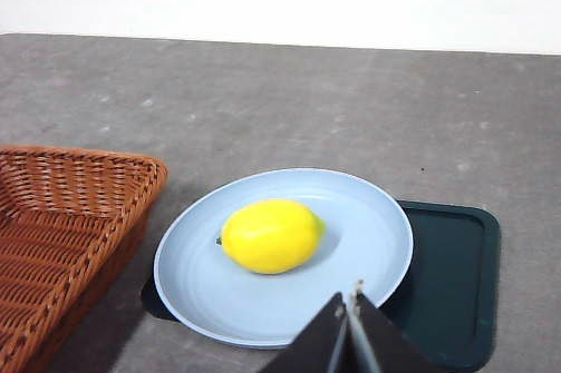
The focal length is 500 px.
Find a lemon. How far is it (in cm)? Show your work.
Position in the image: (273, 235)
Edges: (241, 265), (302, 204)
Size in the image = sqrt((302 - 241)**2 + (265 - 204)**2) = 86 px
True size ~ 6.5 cm
Depth = focal length * true size / size in the image = 500 * 6.5 / 86 = 37.8 cm
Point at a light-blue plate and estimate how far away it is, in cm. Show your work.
Position in the image: (235, 305)
Edges: (165, 304), (397, 203)
Size in the image = sqrt((397 - 165)**2 + (304 - 203)**2) = 253 px
True size ~ 19.5 cm
Depth = focal length * true size / size in the image = 500 * 19.5 / 253 = 38.5 cm
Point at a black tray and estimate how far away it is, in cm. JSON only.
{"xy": [442, 305], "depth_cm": 36.9}
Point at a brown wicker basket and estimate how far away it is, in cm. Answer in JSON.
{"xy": [65, 210], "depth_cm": 47.1}
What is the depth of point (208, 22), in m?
0.80
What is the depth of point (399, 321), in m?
0.36
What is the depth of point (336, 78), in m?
0.68
